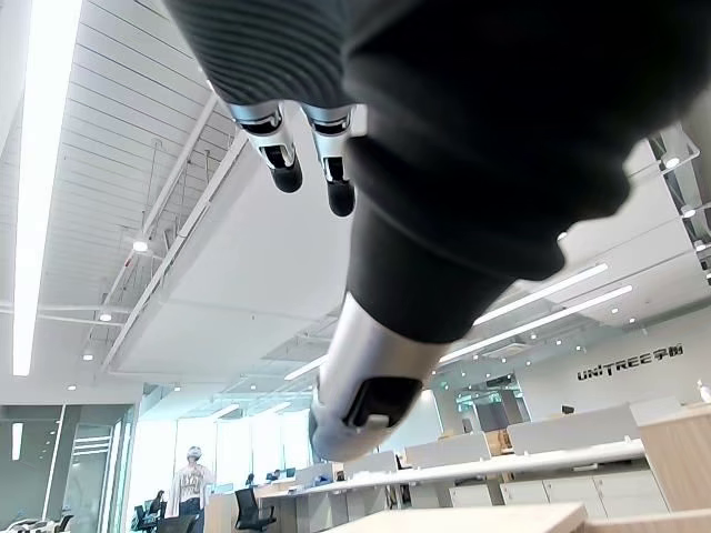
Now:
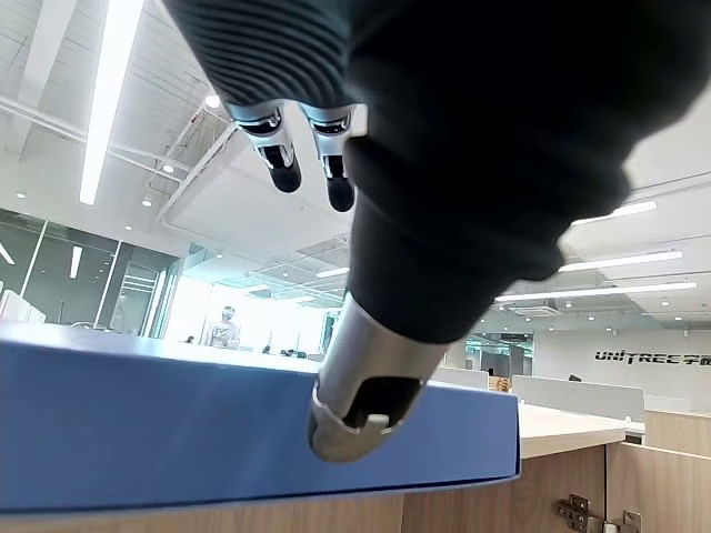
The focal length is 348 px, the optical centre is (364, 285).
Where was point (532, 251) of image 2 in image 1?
on the gripper
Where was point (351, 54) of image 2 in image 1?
on the gripper
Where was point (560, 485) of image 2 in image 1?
out of view
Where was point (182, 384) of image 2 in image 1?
out of view
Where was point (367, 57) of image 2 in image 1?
on the gripper
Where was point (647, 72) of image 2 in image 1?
on the gripper
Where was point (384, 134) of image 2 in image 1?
on the gripper
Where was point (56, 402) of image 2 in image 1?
out of view
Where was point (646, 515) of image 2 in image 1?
out of view
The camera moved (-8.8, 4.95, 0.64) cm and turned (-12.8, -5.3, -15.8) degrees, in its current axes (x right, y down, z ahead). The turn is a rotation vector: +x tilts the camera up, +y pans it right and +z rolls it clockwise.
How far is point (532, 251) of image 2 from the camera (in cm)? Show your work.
In image 1: it moves with the camera, so can't triangulate
Depth: about 6.2 cm
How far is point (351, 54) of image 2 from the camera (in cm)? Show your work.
In image 1: it moves with the camera, so can't triangulate
Depth: about 5.2 cm
